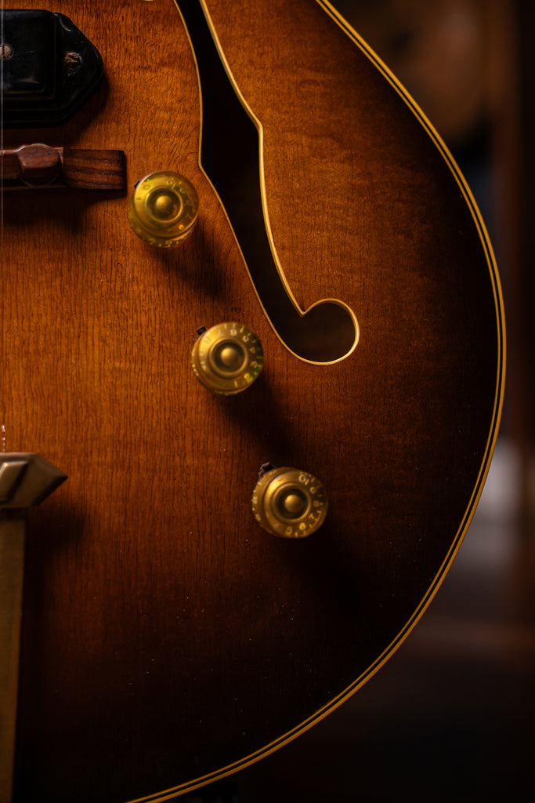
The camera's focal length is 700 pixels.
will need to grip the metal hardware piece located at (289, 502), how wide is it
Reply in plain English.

It measures about 2.6 cm.

